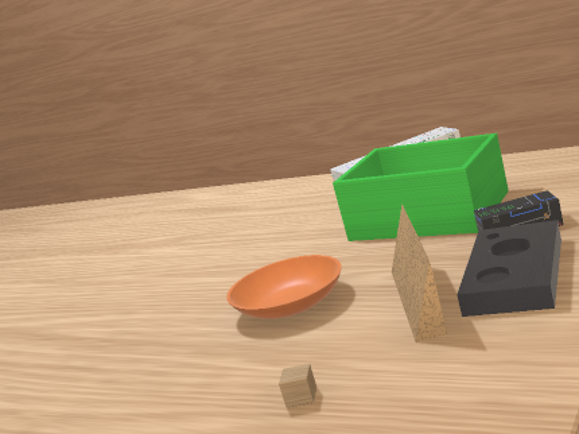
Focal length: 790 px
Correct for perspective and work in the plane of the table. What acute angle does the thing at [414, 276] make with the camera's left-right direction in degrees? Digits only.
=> 90
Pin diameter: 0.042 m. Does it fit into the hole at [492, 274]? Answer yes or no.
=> No.
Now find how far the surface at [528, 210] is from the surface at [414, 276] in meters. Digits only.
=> 0.153
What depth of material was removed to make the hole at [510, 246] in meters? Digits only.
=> 0.011
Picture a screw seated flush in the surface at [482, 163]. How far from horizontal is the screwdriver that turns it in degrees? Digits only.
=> 1
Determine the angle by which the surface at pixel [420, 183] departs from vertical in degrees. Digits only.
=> 0
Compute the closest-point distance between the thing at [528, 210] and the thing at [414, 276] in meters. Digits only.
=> 0.064
